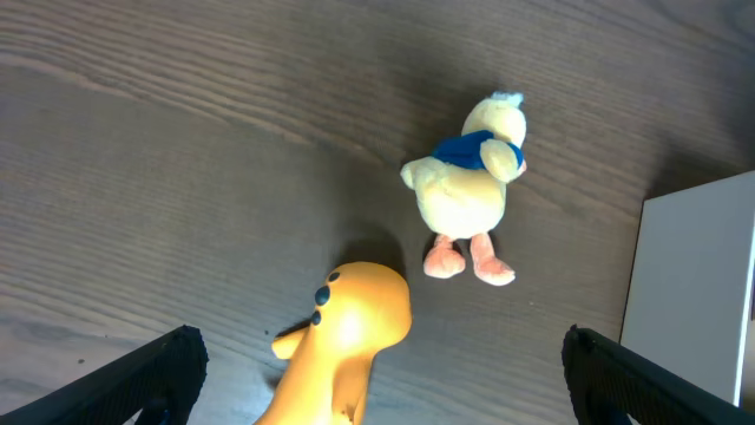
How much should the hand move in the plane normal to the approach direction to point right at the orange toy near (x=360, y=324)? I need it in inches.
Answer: left by 0.5 inches, then down by 3.9 inches
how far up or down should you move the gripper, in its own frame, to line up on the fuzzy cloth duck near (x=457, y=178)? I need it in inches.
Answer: down by 0.9 inches
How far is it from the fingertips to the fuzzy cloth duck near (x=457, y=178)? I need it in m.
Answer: 0.185 meters
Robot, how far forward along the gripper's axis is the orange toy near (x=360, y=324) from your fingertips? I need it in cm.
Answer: 11.7 centimeters
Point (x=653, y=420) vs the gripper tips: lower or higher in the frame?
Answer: lower
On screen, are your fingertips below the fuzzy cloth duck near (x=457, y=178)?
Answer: yes
